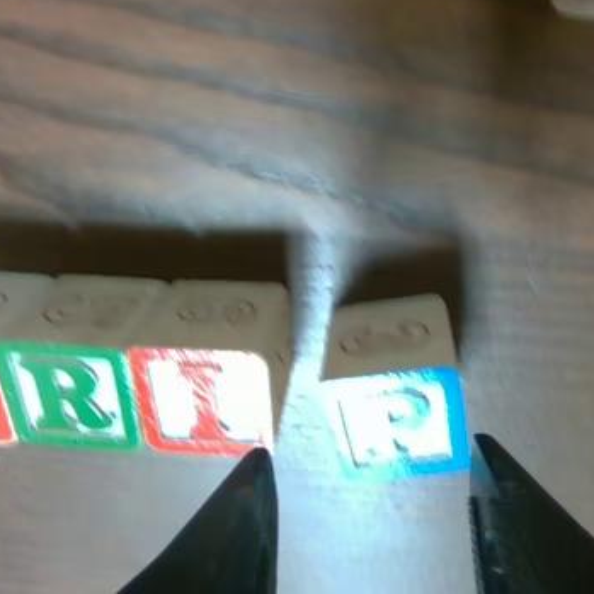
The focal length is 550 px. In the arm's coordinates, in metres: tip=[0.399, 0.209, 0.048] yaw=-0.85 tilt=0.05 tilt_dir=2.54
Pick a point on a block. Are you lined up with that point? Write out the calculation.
Block: at (390, 387)
Going straight down, the gripper lands at: (362, 395)
Offset right in the image ≈ 0.005 m
Offset up in the image ≈ 0.002 m
Image right, in the arm's axes = (cos(yaw), sin(yaw)) = (cos(-0.85), sin(-0.85)) = (0.660, -0.751)
Image up, in the arm's axes = (-sin(yaw), cos(yaw)) = (0.751, 0.660)
Move = offset right × image right + offset up × image up = 0.005 × (0.660, -0.751) + 0.002 × (0.751, 0.660) = (0.005, -0.002) m
Target = tip + move = (0.399, 0.209) + (0.005, -0.002) = (0.404, 0.207) m
Distance to move = √(0.005² + (-0.002)²) = 0.005 m
Lined up (within 0.02 m)? 0.005 < 0.02, so yes
